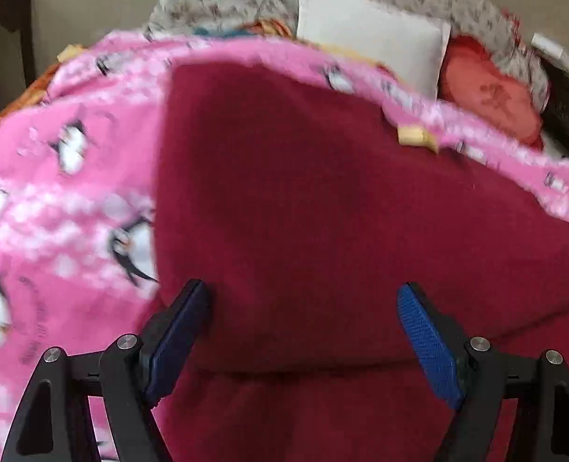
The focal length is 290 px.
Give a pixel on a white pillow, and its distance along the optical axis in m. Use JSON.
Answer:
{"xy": [372, 33], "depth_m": 0.517}

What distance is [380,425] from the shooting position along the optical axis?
10.9 cm

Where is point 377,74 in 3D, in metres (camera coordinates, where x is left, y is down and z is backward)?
(-0.115, -0.195, -0.310)

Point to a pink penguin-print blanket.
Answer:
(49, 198)

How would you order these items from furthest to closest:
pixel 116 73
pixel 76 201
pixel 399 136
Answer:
pixel 116 73
pixel 399 136
pixel 76 201

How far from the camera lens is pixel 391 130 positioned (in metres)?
0.215

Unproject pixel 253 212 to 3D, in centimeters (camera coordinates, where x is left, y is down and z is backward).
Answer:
(1.4, -0.8, -12.8)

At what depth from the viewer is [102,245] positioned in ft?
0.468

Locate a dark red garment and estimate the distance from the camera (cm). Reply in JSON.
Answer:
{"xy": [330, 207], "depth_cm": 13.7}

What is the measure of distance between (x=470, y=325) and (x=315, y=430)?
0.102 m

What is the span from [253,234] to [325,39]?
59.5cm

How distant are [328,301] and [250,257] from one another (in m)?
0.039

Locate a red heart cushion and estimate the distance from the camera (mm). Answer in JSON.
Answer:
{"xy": [488, 94], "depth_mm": 563}

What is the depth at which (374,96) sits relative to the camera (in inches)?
9.82

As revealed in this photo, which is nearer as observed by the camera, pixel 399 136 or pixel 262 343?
pixel 262 343

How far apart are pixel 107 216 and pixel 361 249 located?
14.4cm

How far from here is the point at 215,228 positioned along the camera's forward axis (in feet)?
0.400

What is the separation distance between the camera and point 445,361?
0.067 metres

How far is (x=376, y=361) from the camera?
0.124 meters

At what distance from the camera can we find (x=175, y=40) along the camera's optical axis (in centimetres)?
34.0

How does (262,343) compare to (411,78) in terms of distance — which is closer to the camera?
(262,343)
